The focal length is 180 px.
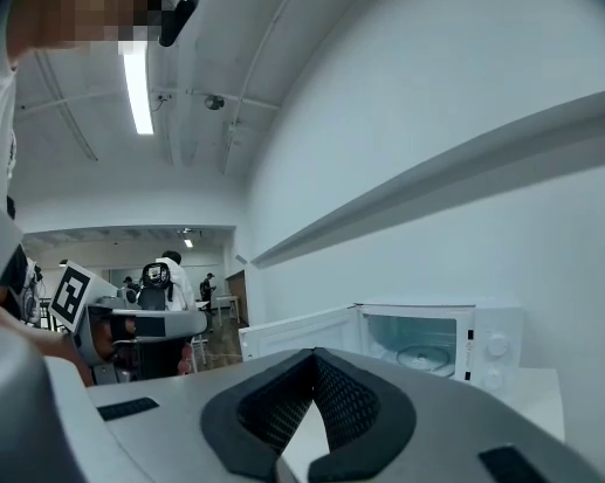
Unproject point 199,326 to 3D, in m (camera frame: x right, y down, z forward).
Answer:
(-0.113, 0.089, 0.165)

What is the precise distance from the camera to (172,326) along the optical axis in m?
0.147

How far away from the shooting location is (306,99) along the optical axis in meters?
1.361

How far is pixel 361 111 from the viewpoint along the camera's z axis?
0.823 m

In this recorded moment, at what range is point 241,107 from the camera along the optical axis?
6.119 ft

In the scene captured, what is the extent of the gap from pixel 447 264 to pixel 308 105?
5.011 ft

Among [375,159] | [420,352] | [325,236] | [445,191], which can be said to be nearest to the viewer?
[420,352]

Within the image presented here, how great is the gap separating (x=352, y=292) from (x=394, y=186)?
671mm

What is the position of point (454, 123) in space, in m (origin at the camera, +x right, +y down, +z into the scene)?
(0.507, -0.428, 0.433)

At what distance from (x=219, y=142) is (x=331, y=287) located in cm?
273.0

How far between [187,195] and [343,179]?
286.7cm

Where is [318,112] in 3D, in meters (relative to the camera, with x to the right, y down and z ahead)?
(0.105, -0.955, 1.176)

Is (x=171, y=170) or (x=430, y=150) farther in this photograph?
(x=171, y=170)

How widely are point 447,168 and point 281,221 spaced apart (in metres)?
1.379

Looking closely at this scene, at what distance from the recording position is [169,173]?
265.5 centimetres

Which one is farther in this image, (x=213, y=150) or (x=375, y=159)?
(x=213, y=150)

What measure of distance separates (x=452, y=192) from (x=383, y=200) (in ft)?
1.154

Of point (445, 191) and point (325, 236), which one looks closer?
point (445, 191)

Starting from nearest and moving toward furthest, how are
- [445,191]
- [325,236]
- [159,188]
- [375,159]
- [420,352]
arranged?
[420,352], [445,191], [375,159], [325,236], [159,188]

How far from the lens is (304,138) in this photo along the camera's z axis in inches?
52.78

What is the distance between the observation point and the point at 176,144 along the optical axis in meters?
2.252

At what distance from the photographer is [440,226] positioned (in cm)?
61.7

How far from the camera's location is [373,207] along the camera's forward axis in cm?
93.8
